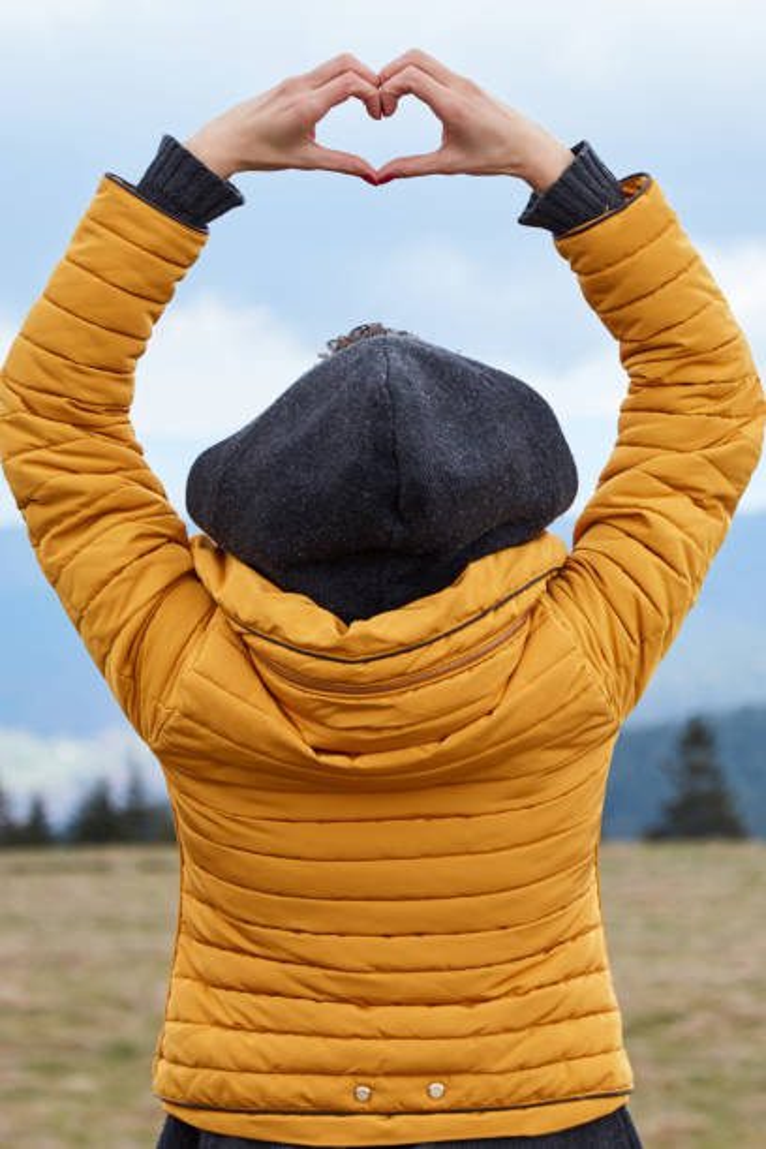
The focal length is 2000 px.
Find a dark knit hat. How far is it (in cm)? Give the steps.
Location: (385, 474)
Endpoints: (194, 519), (562, 436)
Span in the image = √((562 - 194)² + (519 - 436)²) = 377 px
Real span ≈ 27.0 cm
Depth = focal length × real span / span in the image = 2000 × 27.0 / 377 = 143.2 cm
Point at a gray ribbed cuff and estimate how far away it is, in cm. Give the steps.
Location: (186, 186)
Endpoints: (151, 164), (228, 211)
Span in the image = √((228 - 151)² + (211 - 164)²) = 90 px
Real span ≈ 6.9 cm
Depth = focal length × real span / span in the image = 2000 × 6.9 / 90 = 153.3 cm
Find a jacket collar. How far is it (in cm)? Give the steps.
Location: (387, 629)
Endpoints: (233, 622), (537, 596)
Span in the image = √((537 - 233)² + (622 - 596)²) = 305 px
Real span ≈ 21.6 cm
Depth = focal length × real span / span in the image = 2000 × 21.6 / 305 = 141.6 cm
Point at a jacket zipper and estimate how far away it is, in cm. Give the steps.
Location: (397, 680)
Endpoints: (263, 665), (520, 628)
Span in the image = √((520 - 263)² + (665 - 628)²) = 260 px
Real span ≈ 18.4 cm
Depth = focal length × real span / span in the image = 2000 × 18.4 / 260 = 141.5 cm
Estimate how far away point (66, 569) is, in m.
1.52
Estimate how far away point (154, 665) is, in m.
1.50
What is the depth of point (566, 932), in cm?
153.2
